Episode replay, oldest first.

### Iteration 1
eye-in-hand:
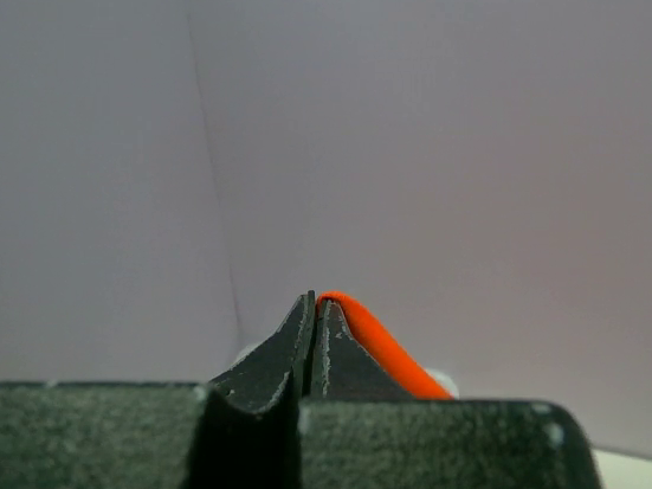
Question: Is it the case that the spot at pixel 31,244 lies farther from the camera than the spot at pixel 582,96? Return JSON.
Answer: {"answer": false}

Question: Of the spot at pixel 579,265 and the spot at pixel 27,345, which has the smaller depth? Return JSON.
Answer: {"answer": "spot at pixel 27,345"}

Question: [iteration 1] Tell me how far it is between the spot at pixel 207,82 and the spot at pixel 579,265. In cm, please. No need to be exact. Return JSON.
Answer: {"answer_cm": 47}


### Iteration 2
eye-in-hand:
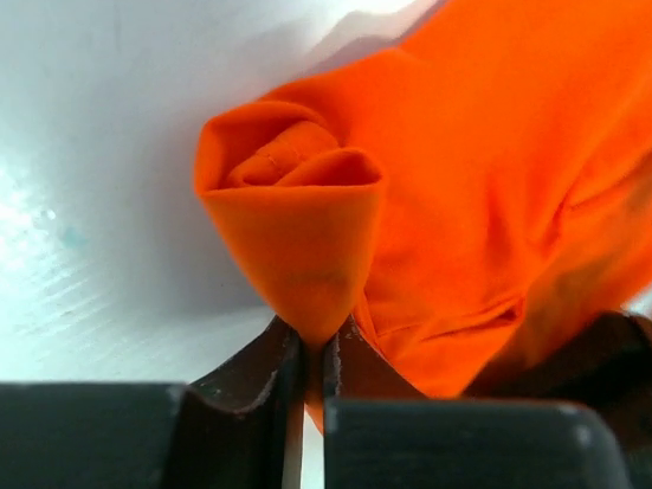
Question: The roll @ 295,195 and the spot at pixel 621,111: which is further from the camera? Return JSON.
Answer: {"answer": "spot at pixel 621,111"}

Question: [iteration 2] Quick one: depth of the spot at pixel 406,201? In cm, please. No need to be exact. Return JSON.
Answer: {"answer_cm": 14}

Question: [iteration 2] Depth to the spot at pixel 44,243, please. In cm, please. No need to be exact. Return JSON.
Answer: {"answer_cm": 11}

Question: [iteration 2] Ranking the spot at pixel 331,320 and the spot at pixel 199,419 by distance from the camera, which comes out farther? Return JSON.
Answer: {"answer": "spot at pixel 331,320"}

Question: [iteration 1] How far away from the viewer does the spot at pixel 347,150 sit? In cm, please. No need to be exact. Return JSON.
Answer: {"answer_cm": 51}

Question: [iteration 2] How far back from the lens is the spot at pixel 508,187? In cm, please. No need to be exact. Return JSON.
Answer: {"answer_cm": 15}

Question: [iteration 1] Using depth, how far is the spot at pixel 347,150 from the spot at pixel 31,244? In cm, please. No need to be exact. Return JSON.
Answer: {"answer_cm": 32}

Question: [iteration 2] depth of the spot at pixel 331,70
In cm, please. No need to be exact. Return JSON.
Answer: {"answer_cm": 11}

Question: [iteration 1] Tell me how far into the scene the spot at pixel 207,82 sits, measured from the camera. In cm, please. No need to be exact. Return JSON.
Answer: {"answer_cm": 51}

